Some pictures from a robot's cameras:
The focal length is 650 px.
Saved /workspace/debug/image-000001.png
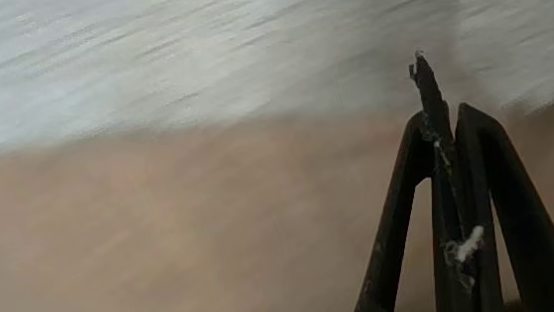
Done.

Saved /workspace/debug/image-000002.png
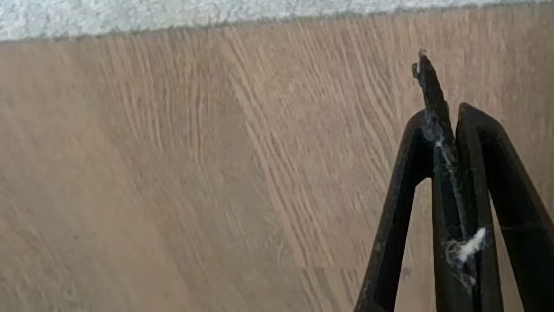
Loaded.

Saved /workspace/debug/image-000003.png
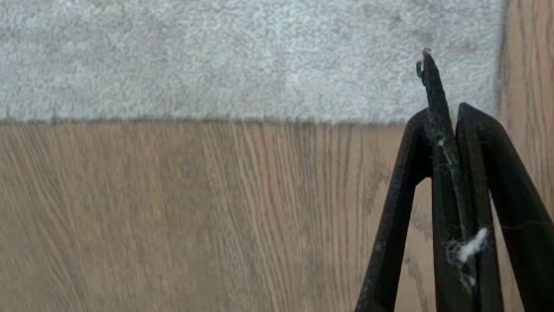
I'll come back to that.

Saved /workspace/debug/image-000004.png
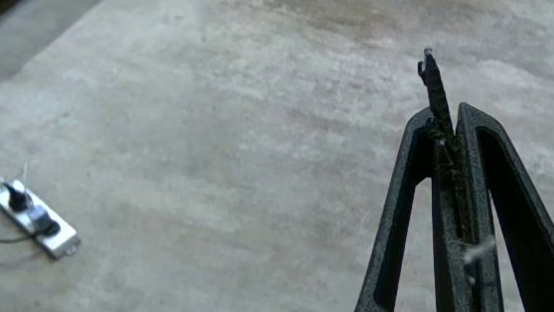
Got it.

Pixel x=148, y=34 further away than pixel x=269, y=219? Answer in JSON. {"answer": true}
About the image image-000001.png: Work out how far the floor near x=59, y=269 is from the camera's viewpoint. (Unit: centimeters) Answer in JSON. {"answer_cm": 33.6}
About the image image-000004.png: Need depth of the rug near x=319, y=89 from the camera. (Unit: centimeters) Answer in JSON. {"answer_cm": 155.1}
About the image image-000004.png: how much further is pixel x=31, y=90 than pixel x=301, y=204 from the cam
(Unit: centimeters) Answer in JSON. {"answer_cm": 31.7}
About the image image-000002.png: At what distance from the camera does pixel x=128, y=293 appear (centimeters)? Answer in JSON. {"answer_cm": 75.8}
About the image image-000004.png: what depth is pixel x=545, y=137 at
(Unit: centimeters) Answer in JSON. {"answer_cm": 137.1}
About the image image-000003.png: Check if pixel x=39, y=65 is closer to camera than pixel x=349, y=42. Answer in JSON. {"answer": false}
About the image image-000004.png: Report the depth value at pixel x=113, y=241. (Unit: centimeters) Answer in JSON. {"answer_cm": 133.0}
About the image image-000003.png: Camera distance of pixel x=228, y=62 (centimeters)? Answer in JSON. {"answer_cm": 48.4}
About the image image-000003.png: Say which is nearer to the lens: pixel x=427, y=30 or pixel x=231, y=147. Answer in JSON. {"answer": "pixel x=427, y=30"}
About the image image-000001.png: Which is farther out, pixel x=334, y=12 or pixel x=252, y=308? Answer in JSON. {"answer": "pixel x=252, y=308"}
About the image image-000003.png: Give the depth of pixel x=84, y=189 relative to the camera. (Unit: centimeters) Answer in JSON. {"answer_cm": 57.1}
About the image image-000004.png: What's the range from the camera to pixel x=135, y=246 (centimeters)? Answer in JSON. {"answer_cm": 131.6}
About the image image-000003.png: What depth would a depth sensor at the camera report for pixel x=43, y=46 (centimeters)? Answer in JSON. {"answer_cm": 51.6}
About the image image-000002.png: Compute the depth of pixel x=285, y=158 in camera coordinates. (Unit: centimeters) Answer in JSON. {"answer_cm": 57.7}
